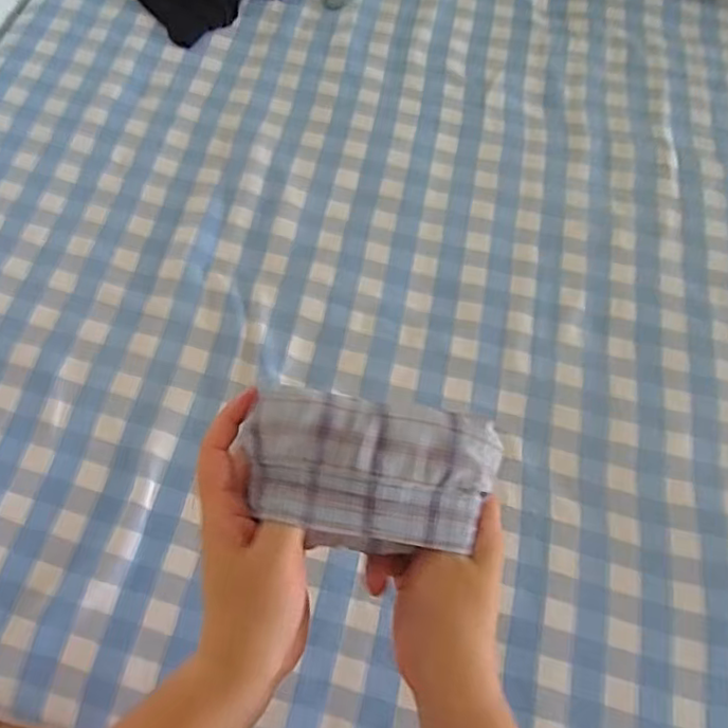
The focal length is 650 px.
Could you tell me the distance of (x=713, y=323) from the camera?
3.577 feet

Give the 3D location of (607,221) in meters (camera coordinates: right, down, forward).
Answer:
(0.411, -0.249, 1.161)

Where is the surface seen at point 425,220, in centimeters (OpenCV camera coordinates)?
(9.8, -24.5, 110.4)

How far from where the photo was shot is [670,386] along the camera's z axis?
1.030m

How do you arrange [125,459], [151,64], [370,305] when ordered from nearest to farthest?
[125,459]
[370,305]
[151,64]

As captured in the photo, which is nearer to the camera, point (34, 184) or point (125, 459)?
point (125, 459)

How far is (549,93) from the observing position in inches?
50.94

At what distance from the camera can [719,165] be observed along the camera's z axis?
4.080 ft

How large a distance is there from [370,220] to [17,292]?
1.895ft

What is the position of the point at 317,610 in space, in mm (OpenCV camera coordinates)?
(-62, 300, 820)

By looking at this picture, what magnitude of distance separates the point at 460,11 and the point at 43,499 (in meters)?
1.227

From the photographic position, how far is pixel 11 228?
992mm

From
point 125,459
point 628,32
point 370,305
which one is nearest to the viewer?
point 125,459

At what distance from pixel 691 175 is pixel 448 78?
0.476m

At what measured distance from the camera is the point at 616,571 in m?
0.919

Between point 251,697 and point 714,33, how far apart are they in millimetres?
1608

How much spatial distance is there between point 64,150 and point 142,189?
6.60 inches

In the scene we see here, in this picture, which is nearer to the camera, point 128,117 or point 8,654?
point 8,654

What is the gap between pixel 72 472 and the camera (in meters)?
0.852

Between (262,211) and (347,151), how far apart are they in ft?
0.672

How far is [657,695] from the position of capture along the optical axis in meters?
0.850

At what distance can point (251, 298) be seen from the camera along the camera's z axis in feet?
3.261

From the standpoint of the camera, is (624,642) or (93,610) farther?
(624,642)
